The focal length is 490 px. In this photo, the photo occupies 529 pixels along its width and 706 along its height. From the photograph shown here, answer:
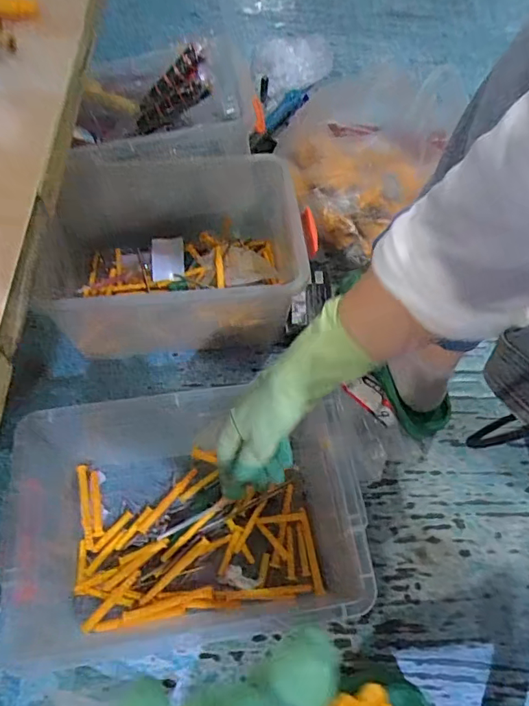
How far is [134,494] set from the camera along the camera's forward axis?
60.8 centimetres

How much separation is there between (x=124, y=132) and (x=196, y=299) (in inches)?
16.33

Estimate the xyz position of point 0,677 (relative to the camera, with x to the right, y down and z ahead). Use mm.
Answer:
(-280, 343, 517)

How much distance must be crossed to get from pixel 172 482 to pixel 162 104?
0.584 m

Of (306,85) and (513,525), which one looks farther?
(306,85)

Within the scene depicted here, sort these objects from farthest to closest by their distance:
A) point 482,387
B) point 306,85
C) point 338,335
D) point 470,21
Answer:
point 470,21 > point 306,85 > point 482,387 > point 338,335

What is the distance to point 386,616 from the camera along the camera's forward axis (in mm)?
554

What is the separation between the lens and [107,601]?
539mm

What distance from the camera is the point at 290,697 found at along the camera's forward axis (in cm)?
12.5

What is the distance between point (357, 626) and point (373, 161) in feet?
2.145

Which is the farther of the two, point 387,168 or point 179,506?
point 387,168

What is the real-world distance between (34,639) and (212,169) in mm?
619

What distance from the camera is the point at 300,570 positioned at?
563 mm

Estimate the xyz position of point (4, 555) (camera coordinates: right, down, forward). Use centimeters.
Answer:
(-29.6, 23.0, 55.6)

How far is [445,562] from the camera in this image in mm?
584

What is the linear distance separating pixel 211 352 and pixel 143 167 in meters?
0.271

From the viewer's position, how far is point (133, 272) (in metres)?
0.731

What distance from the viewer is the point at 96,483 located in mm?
603

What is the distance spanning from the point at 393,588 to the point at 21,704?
1.365ft

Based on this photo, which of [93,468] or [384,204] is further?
[384,204]

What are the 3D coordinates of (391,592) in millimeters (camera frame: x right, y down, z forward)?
(148, 277, 566)

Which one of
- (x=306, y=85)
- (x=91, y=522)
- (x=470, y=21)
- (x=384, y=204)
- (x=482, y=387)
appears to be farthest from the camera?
(x=470, y=21)

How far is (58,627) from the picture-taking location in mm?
539
